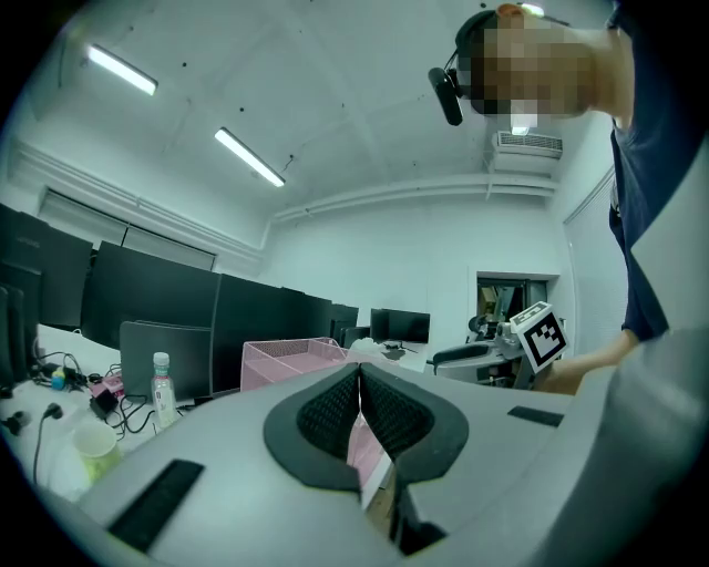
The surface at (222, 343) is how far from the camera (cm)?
34.6 centimeters.
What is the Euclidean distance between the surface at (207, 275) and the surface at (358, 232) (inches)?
96.0 inches.
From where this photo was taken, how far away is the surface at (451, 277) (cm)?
195.9 centimeters.
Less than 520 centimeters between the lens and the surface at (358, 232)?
Yes.
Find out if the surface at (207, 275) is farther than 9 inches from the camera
Yes.
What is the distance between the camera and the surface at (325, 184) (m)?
2.838 meters.
